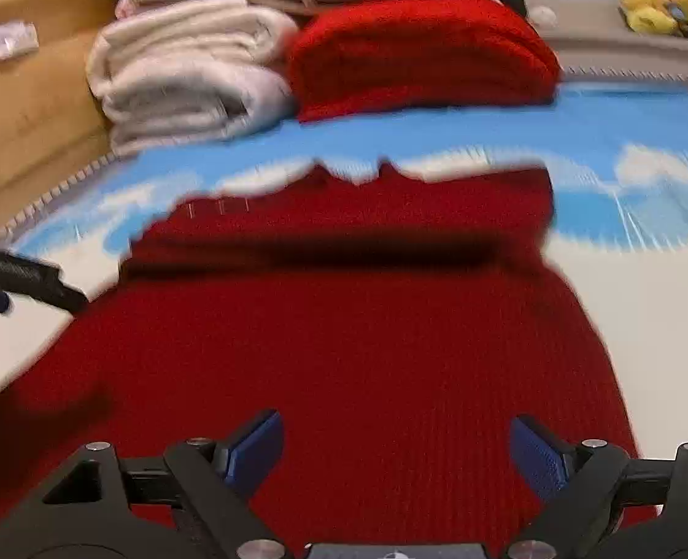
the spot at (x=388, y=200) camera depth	46 centimeters
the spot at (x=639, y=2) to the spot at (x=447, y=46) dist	89 centimeters
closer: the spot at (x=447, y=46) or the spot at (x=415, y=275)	the spot at (x=415, y=275)
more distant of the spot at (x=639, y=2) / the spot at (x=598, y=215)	the spot at (x=639, y=2)
